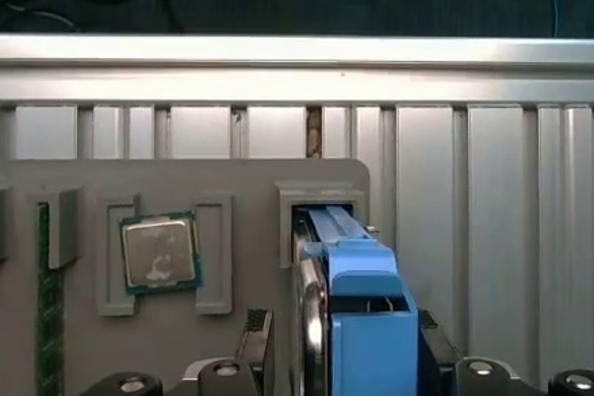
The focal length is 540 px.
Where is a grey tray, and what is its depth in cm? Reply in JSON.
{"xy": [85, 191], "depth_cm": 27.3}
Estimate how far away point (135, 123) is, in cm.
28.2
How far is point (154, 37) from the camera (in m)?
0.282
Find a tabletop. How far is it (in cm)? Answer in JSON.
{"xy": [560, 246], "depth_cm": 29.7}
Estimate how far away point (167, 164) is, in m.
0.280
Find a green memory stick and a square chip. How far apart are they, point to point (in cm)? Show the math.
Green memory stick: pixel (48, 311), depth ≈ 25.4 cm
Square chip: pixel (160, 252), depth ≈ 26.2 cm
Offset in the image plane ≈ 5.8 cm
Depth offset = 26.2 - 25.4 = 0.8 cm
Total distance = √(offset in the image plane² + depth offset²) = √(5.8² + 0.8²) = 5.9 cm
